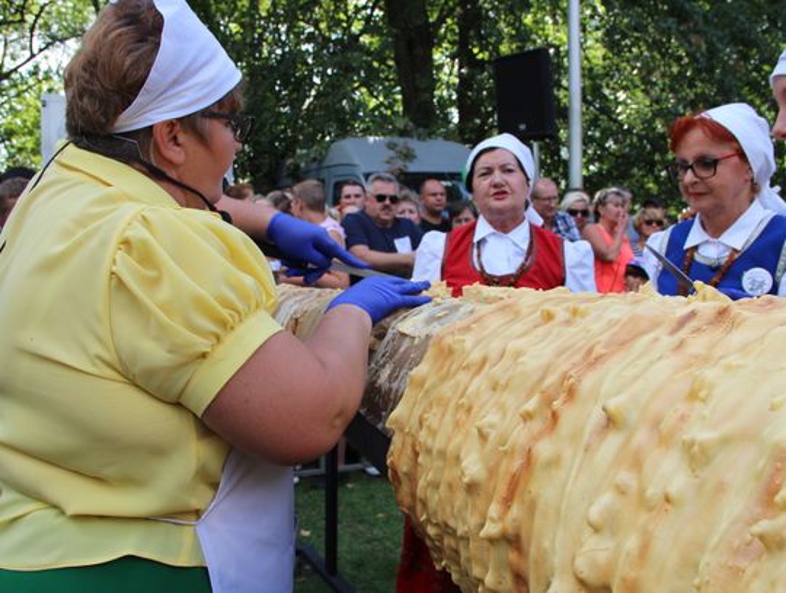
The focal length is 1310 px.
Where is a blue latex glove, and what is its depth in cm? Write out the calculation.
Position in the image: (382, 296)
Endpoints: (328, 305), (430, 297)
Apparent span = sqrt((430 - 328)**2 + (305 - 297)**2) = 102 px
Physical span ~ 17.7 cm
Distance from the camera = focal length * physical span / apparent span = 1310 * 17.7 / 102 = 227.3 cm
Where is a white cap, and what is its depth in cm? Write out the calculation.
Position in the image: (508, 146)
Endpoints: (467, 158), (532, 153)
Apparent span = sqrt((532 - 467)**2 + (158 - 153)**2) = 65 px
Physical span ~ 17.3 cm
Distance from the camera = focal length * physical span / apparent span = 1310 * 17.3 / 65 = 348.7 cm
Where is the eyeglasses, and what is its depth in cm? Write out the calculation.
Position in the image: (696, 166)
Endpoints: (668, 172), (738, 155)
Apparent span = sqrt((738 - 668)**2 + (172 - 155)**2) = 72 px
Physical span ~ 16.2 cm
Distance from the camera = focal length * physical span / apparent span = 1310 * 16.2 / 72 = 294.8 cm
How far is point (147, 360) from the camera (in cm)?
193.0
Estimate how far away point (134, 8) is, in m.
2.078
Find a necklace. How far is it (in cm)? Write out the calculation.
Position in the image: (505, 277)
Endpoints: (478, 271), (533, 261)
Apparent span = sqrt((533 - 478)**2 + (271 - 261)**2) = 56 px
Physical span ~ 14.4 cm
Distance from the camera = focal length * physical span / apparent span = 1310 * 14.4 / 56 = 336.9 cm
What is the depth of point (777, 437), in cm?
155.1
